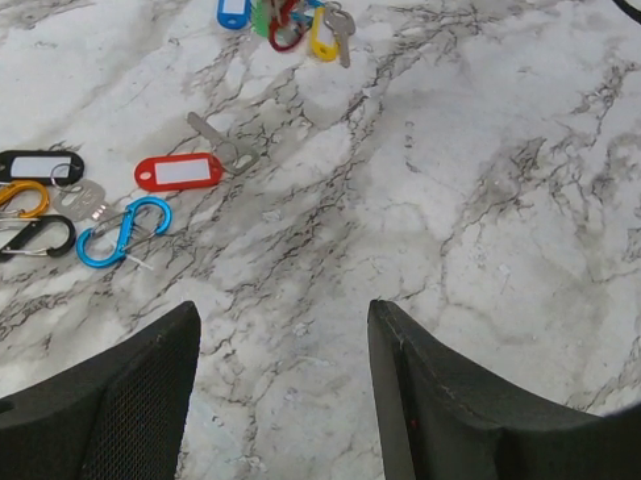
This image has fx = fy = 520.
For someone standing in front of the camera and facing it, is the blue carabiner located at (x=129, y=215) to their left or right?
Answer:
right
Does the left half of the photo contain more or less of the blue carabiner than the right half?
Answer:
more
